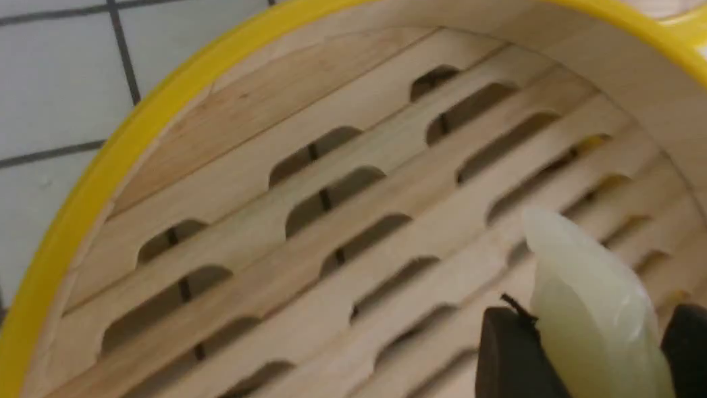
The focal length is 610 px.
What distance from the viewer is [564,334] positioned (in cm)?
10.7

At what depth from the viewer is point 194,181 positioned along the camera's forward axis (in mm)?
175

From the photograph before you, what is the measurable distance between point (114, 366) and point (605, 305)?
0.408 ft

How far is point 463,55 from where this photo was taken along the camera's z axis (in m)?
0.201

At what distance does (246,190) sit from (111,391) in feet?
0.213

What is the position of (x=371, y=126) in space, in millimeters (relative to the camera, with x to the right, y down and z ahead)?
(6, -23, 193)

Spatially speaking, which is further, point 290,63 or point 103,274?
point 290,63

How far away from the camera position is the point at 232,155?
17.9cm

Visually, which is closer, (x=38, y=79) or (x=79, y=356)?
(x=79, y=356)

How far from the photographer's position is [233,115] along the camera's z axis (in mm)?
181

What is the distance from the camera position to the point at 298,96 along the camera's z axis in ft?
0.613

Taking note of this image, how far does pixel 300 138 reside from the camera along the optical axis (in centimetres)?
18.6

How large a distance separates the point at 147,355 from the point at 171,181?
48mm

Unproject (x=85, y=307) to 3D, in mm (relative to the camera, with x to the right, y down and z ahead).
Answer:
(-71, 29, 163)

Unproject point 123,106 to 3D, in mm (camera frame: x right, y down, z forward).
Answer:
(-74, -30, 197)

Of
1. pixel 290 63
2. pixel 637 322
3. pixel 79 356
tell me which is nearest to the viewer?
pixel 637 322

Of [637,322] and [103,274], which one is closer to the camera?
[637,322]

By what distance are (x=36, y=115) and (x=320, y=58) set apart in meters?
0.089

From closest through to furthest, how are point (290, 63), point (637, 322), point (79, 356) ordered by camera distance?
1. point (637, 322)
2. point (79, 356)
3. point (290, 63)

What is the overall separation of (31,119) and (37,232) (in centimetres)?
3.5

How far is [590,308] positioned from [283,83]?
4.57 inches

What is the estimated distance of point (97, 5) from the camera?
200 mm

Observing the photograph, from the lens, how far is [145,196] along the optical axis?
6.72 inches
